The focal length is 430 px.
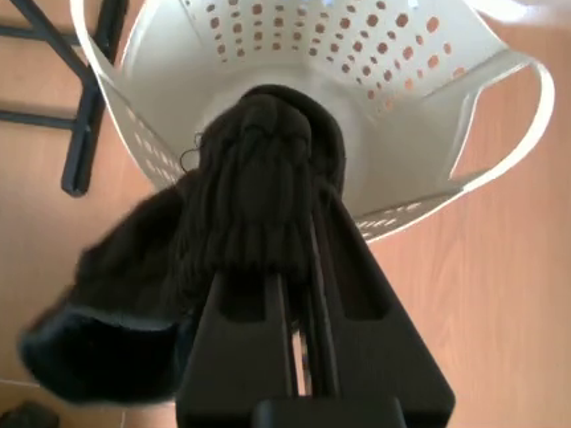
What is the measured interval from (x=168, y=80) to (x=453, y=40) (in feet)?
1.224

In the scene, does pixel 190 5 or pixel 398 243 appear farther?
pixel 398 243

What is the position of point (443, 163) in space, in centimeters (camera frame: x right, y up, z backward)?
(18.4, 6.0, -52.7)

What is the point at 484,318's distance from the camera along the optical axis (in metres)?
0.759

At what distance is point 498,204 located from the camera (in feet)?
2.605

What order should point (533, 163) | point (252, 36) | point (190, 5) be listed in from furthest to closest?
point (533, 163), point (252, 36), point (190, 5)

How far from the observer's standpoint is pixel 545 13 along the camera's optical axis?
2.804 ft

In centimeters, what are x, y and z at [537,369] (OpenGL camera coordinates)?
(41.3, -25.5, -75.0)

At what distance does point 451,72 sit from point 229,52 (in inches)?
13.13

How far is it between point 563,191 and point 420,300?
0.326 meters

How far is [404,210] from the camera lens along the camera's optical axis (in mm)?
504

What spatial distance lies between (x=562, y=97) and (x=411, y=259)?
0.422 meters

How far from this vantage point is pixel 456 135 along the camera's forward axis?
1.739ft

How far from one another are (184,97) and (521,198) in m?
0.608

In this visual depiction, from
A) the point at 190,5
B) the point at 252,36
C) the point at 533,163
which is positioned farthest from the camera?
the point at 533,163

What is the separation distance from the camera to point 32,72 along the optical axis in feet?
2.529

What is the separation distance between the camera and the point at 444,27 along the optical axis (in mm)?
539

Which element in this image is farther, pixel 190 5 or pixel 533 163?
pixel 533 163

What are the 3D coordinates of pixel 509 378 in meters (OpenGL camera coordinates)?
(0.365, -0.269, -0.744)

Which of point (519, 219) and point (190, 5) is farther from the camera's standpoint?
point (519, 219)

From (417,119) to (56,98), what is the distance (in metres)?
0.630

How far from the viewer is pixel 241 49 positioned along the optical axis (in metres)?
0.699

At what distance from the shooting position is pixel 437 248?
77.4 centimetres
